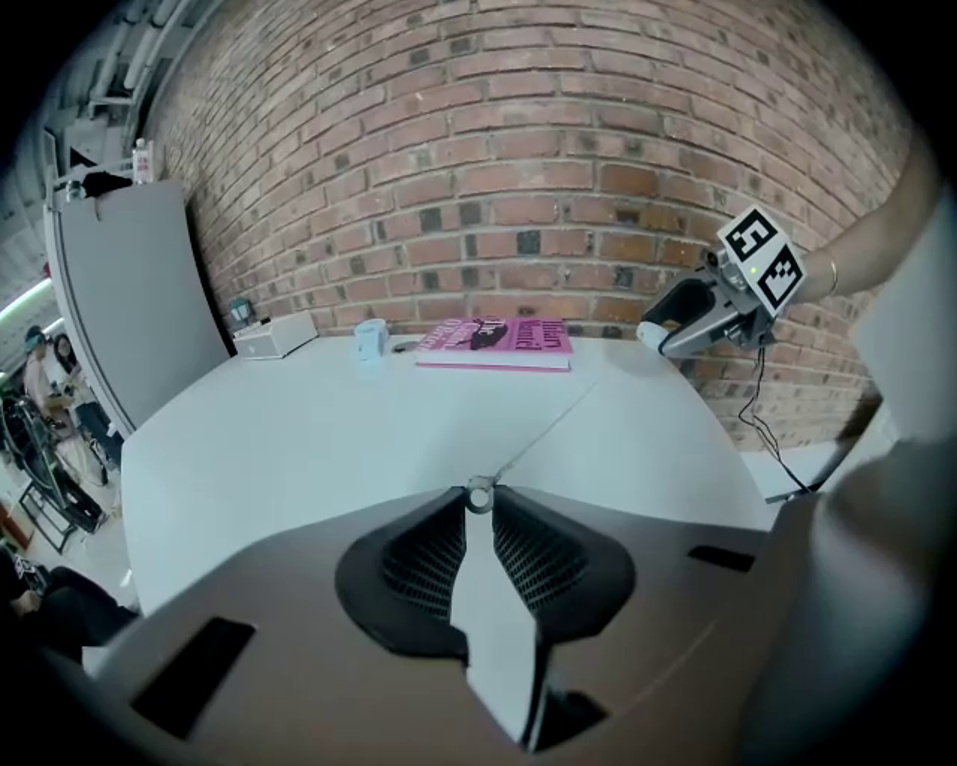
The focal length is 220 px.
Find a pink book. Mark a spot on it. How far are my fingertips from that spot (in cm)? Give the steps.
Where the fingertips would meet: at (491, 483), depth ≈ 11.0 cm
Pink book: at (483, 341), depth ≈ 33.9 cm
Ahead = object depth - fingertip depth = 33.9 - 11.0 = 22.9 cm
Right of the fingertips ≈ 0.4 cm
Down from the fingertips ≈ -11.1 cm
Distance = √(ahead² + right² + down²) = √(22.9² + 0.4² + (-11.1)²) = 25.5 cm
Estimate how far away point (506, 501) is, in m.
0.095
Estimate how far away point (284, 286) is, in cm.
50.2
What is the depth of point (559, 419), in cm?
23.0
